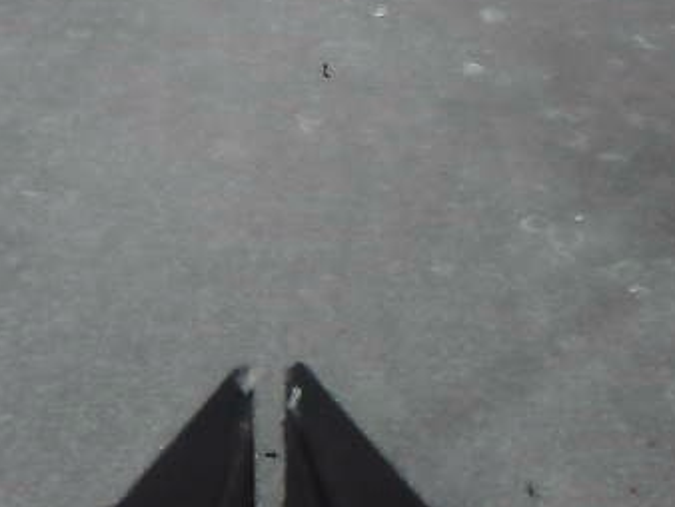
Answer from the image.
[request] What's the as-the-crow-flies distance from the point at (x=496, y=352) to the point at (x=530, y=472)? Use centimetres. Reply in plain English.
[reply] The real-world distance between the point at (x=496, y=352) and the point at (x=530, y=472) is approximately 4.7 cm.
[request] distance from camera to the point at (x=530, y=472)? Use centimetres. Reply in plain English.
[reply] The point at (x=530, y=472) sits 26.8 cm from the camera.
[request] Please give distance of the point at (x=108, y=384) from the point at (x=336, y=332). Use centimetres. Reply in plain English.
[reply] The real-world distance between the point at (x=108, y=384) and the point at (x=336, y=332) is approximately 7.6 cm.
